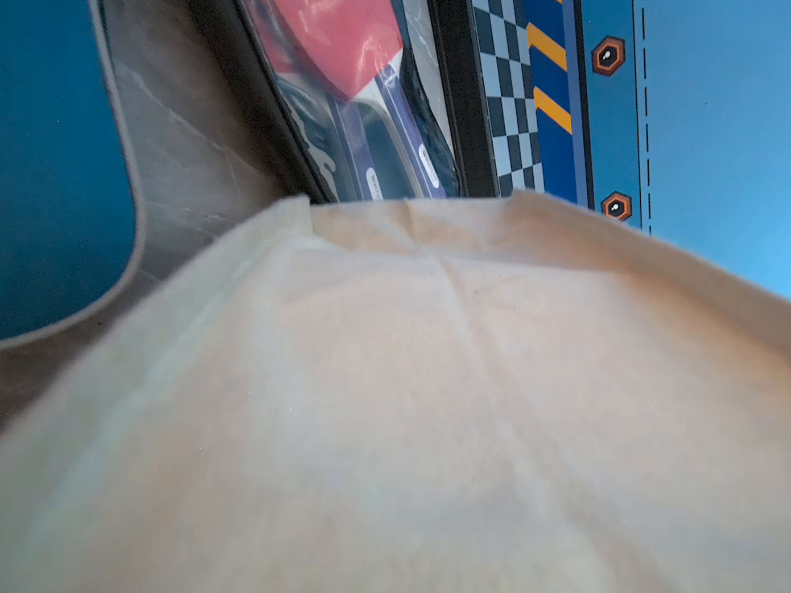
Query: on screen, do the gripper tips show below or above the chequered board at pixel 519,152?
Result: Below.
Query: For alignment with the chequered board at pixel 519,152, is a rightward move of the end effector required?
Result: Yes.
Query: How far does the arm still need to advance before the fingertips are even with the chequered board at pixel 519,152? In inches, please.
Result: 16in.
